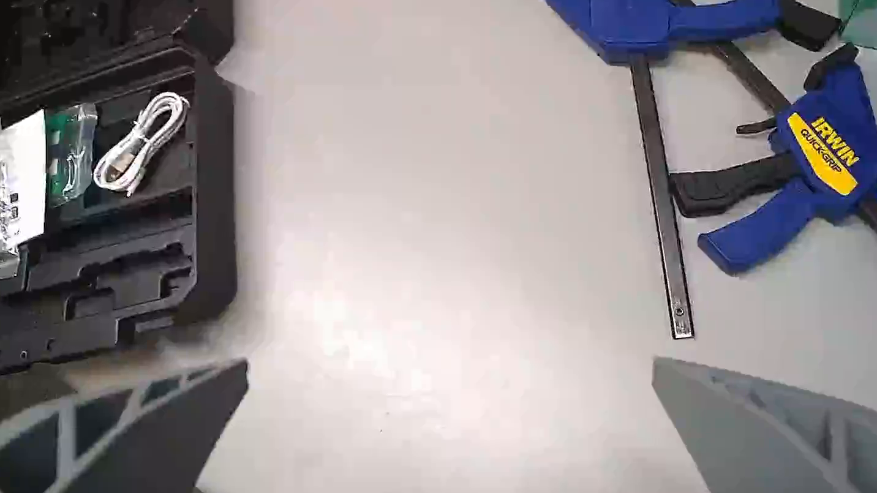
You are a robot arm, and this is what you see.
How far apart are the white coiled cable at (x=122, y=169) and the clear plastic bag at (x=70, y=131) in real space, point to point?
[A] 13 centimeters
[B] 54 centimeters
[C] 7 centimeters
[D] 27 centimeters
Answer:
[C]
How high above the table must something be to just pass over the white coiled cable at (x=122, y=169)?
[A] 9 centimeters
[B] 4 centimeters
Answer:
[B]
